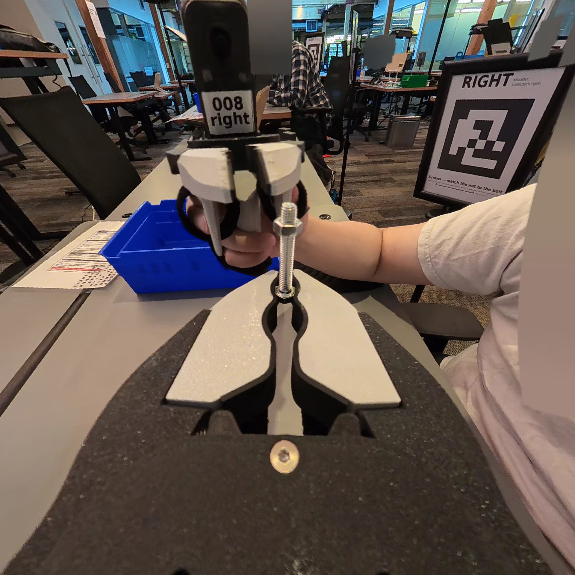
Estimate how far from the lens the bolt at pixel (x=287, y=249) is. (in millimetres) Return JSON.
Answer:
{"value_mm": 99}
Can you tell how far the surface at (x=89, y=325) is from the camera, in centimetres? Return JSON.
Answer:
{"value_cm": 41.0}
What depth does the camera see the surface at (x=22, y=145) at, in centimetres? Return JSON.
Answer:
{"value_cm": 464.1}
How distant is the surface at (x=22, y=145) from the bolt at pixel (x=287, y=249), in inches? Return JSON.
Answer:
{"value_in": 289.1}
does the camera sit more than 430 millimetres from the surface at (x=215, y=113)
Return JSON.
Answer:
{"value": false}
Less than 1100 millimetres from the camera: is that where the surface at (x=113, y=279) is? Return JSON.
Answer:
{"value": true}
